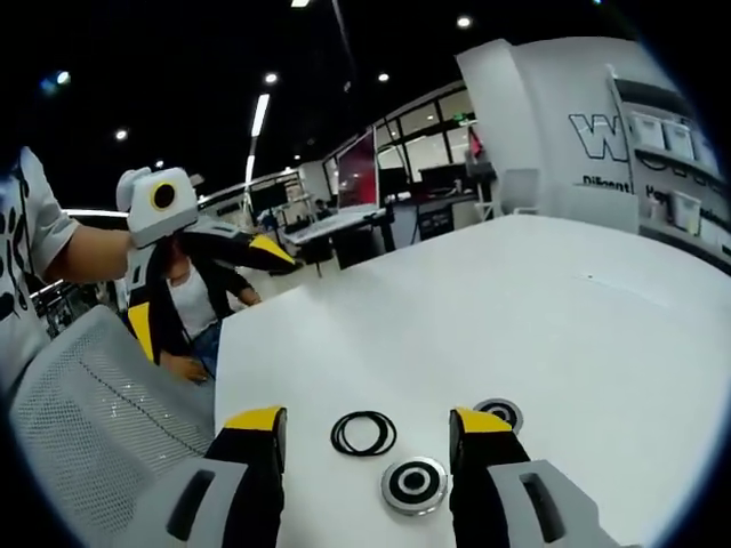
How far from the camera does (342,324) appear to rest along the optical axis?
1.165ft

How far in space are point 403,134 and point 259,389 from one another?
457.1 centimetres

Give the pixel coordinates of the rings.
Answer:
(362, 434)

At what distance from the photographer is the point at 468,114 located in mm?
2507

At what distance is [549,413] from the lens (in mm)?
137

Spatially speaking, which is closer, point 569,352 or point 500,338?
point 569,352

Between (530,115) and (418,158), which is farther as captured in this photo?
(418,158)

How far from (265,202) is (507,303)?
365.8cm

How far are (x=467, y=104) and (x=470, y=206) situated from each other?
1.829 m

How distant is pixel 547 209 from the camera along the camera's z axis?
1539 millimetres

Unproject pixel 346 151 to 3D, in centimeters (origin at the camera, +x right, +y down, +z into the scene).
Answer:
(-7.5, -50.1, 76.0)

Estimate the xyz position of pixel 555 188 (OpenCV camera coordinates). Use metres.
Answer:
(1.578, -0.860, 1.441)

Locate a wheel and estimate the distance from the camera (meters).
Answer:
(412, 484), 0.109 meters

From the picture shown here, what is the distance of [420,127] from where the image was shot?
328.9 centimetres

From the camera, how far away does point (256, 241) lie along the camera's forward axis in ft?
0.690

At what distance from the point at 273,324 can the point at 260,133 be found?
3986mm

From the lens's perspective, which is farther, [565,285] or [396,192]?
[396,192]

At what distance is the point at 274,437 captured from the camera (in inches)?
2.97

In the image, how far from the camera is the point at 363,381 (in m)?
0.234
